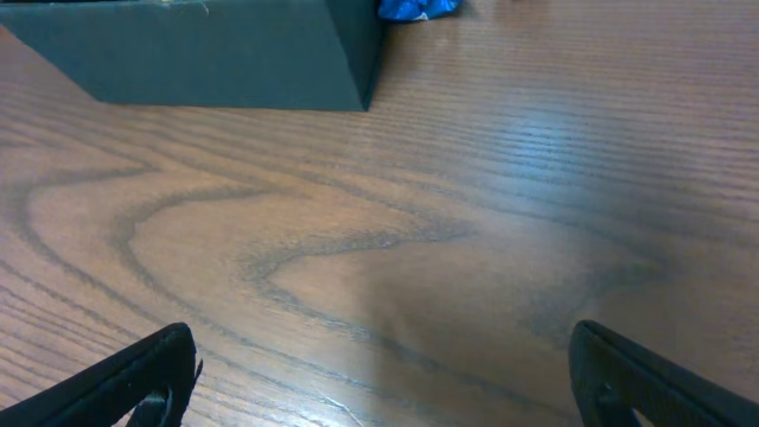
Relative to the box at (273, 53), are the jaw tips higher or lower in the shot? Lower
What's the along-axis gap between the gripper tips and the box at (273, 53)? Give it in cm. Approx. 13.8 centimeters
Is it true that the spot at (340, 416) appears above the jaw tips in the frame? No
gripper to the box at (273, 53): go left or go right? Left
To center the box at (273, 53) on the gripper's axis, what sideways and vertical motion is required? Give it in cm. Left 5.3 centimeters; up 6.3 centimeters
